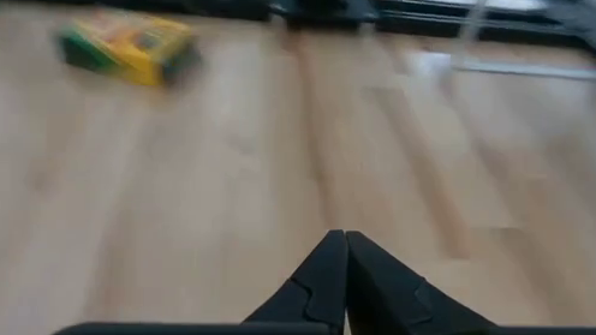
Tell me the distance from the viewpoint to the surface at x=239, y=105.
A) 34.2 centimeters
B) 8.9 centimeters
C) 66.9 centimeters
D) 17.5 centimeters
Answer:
A)
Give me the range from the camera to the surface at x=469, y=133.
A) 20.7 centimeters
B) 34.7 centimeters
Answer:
B)
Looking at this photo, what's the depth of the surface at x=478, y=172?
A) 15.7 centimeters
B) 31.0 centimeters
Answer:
B)
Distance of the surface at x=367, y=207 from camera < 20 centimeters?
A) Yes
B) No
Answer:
B)
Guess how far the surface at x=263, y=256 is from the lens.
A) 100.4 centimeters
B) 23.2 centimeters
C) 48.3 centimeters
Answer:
B)
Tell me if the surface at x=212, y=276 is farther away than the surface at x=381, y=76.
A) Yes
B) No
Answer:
B)
